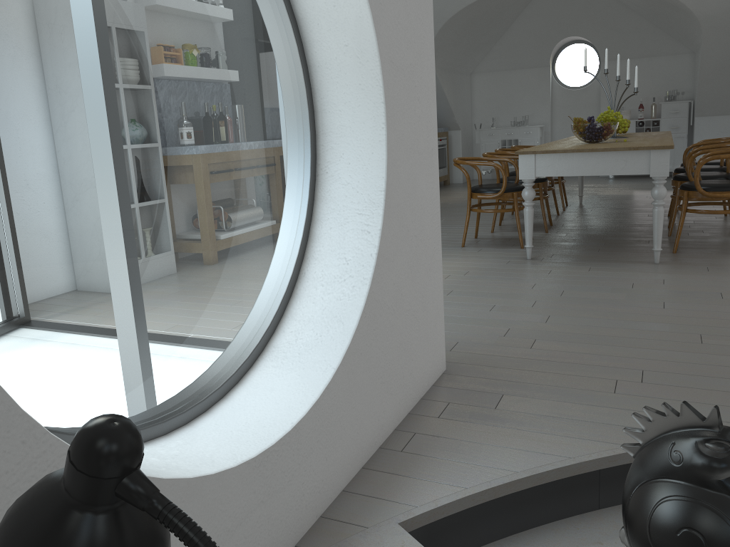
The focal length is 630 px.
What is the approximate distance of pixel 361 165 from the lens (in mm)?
2072

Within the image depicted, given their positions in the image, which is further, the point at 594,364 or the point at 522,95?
the point at 522,95

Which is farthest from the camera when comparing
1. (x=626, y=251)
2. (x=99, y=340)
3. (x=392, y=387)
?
(x=99, y=340)

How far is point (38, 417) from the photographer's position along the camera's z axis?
55.2ft

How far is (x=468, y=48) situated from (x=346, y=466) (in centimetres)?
919

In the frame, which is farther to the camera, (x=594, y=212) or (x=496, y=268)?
(x=594, y=212)

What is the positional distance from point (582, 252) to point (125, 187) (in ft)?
49.8

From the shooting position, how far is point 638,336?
292 centimetres

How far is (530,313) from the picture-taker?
3.37 m

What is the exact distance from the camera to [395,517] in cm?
167

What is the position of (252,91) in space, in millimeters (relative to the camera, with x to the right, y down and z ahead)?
(-6199, -9010, 34888)

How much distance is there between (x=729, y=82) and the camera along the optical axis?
852 cm

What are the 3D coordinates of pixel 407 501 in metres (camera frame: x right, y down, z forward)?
(0.12, 0.68, 1.74)

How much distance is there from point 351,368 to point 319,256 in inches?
16.2

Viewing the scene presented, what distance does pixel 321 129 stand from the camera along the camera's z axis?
212 centimetres

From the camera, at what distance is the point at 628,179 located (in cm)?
1001

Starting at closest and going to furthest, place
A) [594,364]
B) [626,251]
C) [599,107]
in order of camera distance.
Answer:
[594,364] < [626,251] < [599,107]

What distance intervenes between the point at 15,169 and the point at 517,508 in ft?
65.2

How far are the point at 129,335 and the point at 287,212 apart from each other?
5.49m

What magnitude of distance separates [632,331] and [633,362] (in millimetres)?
416

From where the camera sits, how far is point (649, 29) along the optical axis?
31.4 feet

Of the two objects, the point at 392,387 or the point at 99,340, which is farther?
the point at 99,340

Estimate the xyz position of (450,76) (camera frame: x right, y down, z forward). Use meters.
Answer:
(1.39, -2.88, 10.21)
